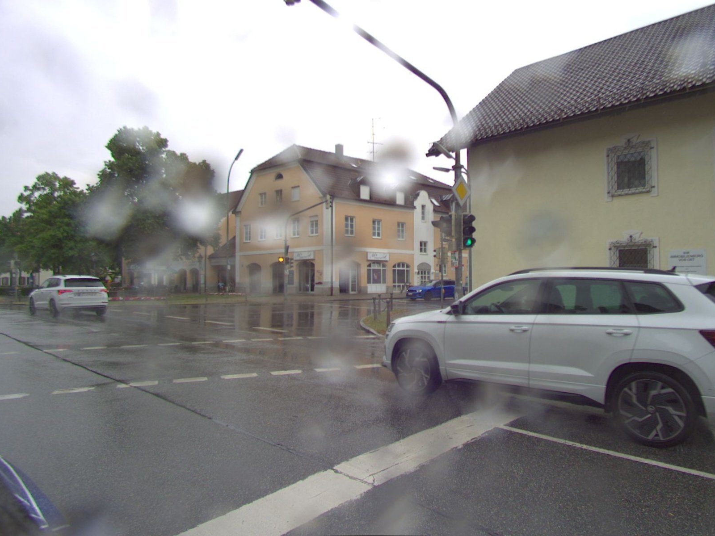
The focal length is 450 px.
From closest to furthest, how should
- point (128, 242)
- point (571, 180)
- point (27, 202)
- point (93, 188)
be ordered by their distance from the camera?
point (571, 180) < point (128, 242) < point (93, 188) < point (27, 202)

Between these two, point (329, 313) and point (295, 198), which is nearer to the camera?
point (329, 313)

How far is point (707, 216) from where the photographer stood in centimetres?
1112

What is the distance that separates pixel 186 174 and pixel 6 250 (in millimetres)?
40152

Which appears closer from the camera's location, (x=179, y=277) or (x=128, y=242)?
(x=128, y=242)

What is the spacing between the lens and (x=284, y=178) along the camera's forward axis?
40010 millimetres

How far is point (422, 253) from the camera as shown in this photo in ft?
142

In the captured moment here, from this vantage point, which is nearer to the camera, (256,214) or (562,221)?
(562,221)

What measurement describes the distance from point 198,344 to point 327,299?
77.6 ft

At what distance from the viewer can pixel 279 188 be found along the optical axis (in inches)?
1593

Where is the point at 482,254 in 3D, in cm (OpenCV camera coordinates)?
(449, -46, 1572)

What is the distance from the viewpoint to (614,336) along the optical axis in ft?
13.3

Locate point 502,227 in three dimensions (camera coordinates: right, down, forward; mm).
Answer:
(5025, -1379, 15188)

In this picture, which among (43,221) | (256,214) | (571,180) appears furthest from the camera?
(43,221)

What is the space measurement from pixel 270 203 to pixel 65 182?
1392 inches

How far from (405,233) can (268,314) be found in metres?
14.6

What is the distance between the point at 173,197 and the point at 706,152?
33449mm

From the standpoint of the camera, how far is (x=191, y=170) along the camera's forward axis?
120 ft

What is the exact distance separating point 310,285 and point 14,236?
47.6 m

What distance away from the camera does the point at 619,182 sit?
1302 cm

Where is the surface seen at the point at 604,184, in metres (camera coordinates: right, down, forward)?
(7.35, -2.40, 12.91)

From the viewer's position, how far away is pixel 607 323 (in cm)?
411

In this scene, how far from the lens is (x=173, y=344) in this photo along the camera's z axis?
10.2 meters
